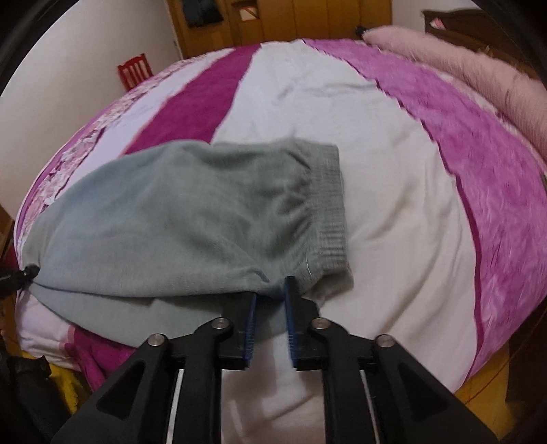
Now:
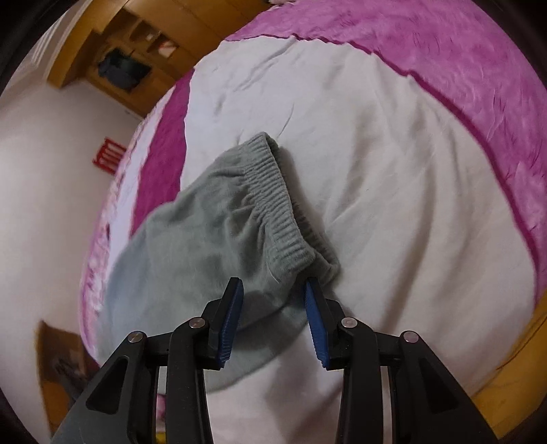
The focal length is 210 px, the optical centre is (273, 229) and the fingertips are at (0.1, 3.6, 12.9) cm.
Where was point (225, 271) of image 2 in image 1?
[249, 239]
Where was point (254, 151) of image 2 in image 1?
[326, 155]
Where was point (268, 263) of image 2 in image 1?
[307, 254]
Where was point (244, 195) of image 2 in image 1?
[304, 185]
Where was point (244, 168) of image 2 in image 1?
[312, 163]
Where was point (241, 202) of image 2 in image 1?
[300, 190]
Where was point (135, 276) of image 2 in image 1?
[118, 190]
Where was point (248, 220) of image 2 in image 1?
[298, 208]
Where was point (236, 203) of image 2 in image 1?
[296, 188]
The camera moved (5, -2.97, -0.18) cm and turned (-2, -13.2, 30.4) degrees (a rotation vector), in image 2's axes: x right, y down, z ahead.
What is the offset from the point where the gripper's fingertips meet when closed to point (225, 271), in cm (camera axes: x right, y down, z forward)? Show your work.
Match in image 1: (249, 239)
Lens distortion: small
Without the rotation = (249, 239) rotated by (2, 13.2, -30.4) degrees = (302, 230)
Parallax in x = 302 - 225 = 77 px
Pixels from centre = 302 - 273 = 29 px
Depth = (focal length * move right - pixels from centre * move ahead) / parallax = (210 * 5 - 29 * (-0.18)) / 77 = (1050 - (-5.22)) / 77 = 1055.22 / 77 = 13.7 cm
Right of the camera: about -3.3 cm
Down from the camera: about 2.9 cm
From the fingertips = (right, down, depth) - fingertips = (-3.3, 2.9, 13.7) - (0.1, 3.6, 12.9) = (-3.4, -0.7, 0.8) cm
If I closed now, would that point be between the fingertips? maybe
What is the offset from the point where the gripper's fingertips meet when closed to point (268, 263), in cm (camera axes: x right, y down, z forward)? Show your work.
Match in image 1: (307, 254)
Lens distortion: small
Without the rotation = (307, 254) rotated by (2, 13.2, -30.4) degrees = (364, 213)
Parallax in x = 364 - 268 = 96 px
Pixels from centre = 364 - 273 = 91 px
Depth = (focal length * move right - pixels from centre * move ahead) / parallax = (210 * 5 - 91 * (-0.18)) / 96 = (1050 - (-16.38)) / 96 = 1066.38 / 96 = 11.1 cm
Right of the camera = (x - centre x) * depth / focal length = (268 - 273) * 11.1 / 210 = -0.3 cm
Down from the camera = (y - centre y) * depth / focal length = (263 - 229) * 11.1 / 210 = 1.8 cm
From the fingertips = (right, down, depth) - fingertips = (-0.3, 1.8, 11.1) - (0.1, 3.6, 12.9) = (-0.4, -1.8, -1.8) cm
If I closed now, would that point be between the fingertips? no
